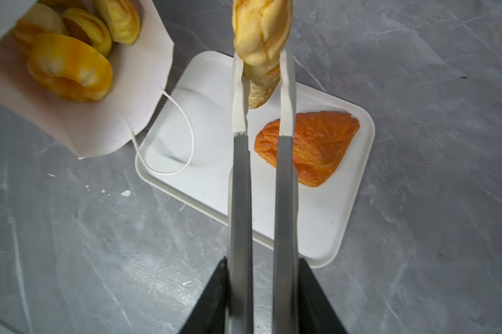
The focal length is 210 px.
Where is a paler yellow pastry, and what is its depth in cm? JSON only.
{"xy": [67, 66], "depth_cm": 25.9}
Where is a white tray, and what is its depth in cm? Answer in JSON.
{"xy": [198, 186], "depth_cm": 30.0}
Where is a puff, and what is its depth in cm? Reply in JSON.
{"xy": [86, 26], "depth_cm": 28.3}
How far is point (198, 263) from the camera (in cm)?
27.7
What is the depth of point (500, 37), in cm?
34.7
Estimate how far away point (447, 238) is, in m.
0.270
